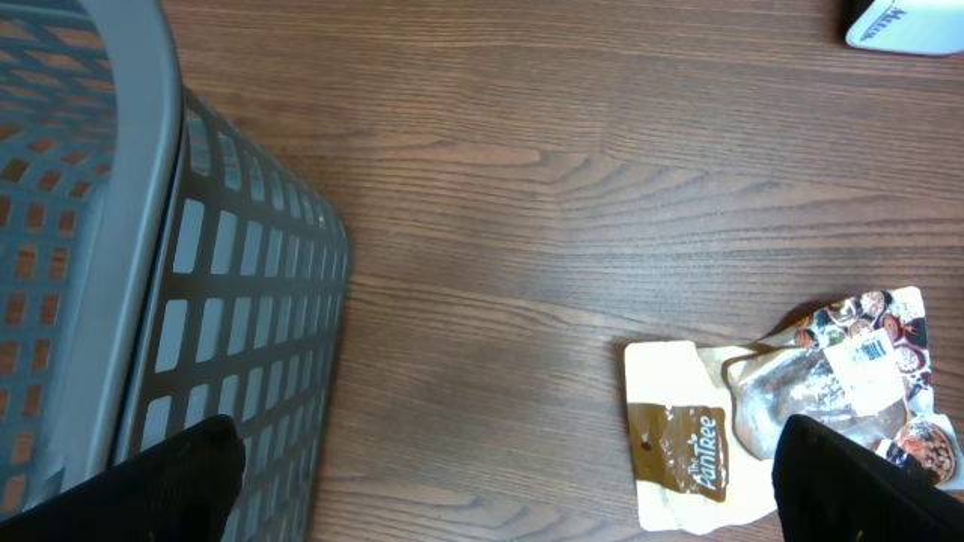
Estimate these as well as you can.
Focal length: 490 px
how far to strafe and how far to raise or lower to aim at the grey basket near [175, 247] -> Roughly 10.3 cm to the left and 0.8 cm up.
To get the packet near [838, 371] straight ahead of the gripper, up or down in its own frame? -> For pointing at the packet near [838, 371], the required vertical shift in the gripper's frame is down.
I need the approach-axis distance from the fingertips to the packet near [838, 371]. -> 19.9 cm more.
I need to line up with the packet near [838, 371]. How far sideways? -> Roughly 24.4 cm to the right.
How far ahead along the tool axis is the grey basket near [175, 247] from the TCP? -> It's 7.9 cm.
